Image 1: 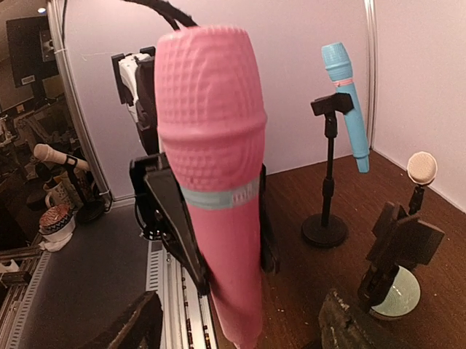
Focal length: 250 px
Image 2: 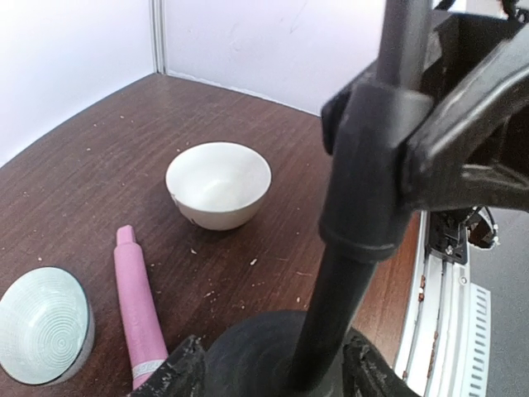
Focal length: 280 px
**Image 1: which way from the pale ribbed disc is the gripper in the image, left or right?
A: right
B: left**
B

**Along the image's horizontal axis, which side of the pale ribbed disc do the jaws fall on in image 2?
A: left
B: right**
B

